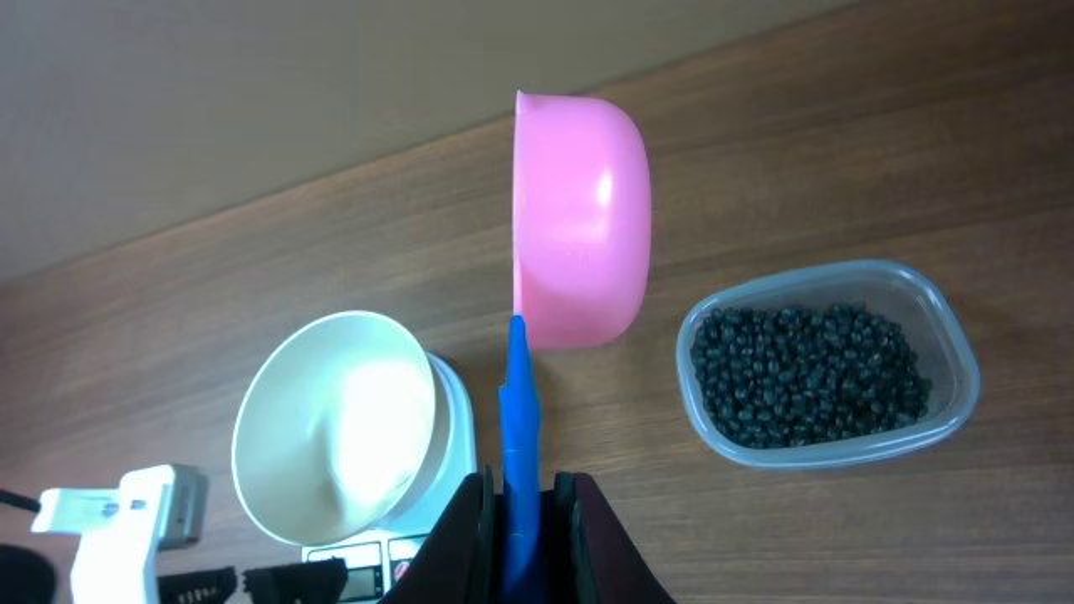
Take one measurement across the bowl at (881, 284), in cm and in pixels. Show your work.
Actual span ≈ 12.2 cm
Edges: (809, 269), (845, 464)
Span in pixels = sqrt((845 - 809)^2 + (464 - 269)^2) = 198 px
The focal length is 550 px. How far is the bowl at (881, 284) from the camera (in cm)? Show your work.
Distance = focal length * actual span / span in pixels = 550 * 12.2 / 198 = 33.9 cm
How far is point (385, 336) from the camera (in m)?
0.434
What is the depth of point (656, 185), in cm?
50.2
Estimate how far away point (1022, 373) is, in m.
0.356
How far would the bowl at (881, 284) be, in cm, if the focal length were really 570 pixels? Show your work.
Distance = focal length * actual span / span in pixels = 570 * 12.2 / 198 = 35.1 cm
